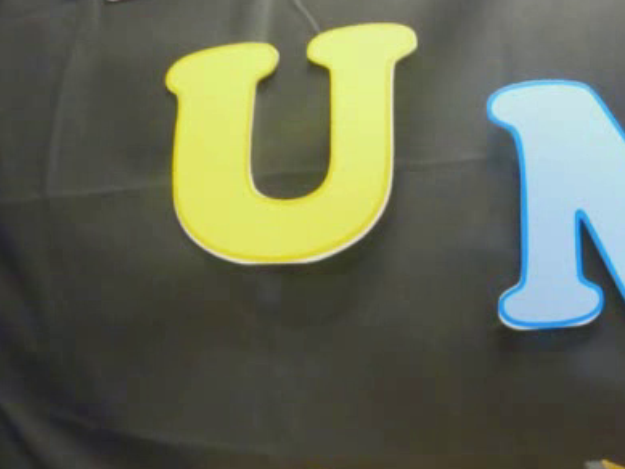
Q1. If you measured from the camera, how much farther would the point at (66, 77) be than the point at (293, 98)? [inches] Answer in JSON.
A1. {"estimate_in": 5.4}

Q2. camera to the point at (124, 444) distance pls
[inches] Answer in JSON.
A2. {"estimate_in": 28.4}

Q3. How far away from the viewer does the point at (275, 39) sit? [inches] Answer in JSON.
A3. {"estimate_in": 25.8}

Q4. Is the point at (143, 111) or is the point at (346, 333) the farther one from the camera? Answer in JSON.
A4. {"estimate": "point at (143, 111)"}

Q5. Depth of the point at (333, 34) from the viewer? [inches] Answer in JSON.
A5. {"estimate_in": 24.6}

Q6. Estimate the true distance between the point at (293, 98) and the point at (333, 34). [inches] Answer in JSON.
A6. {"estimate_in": 4.3}

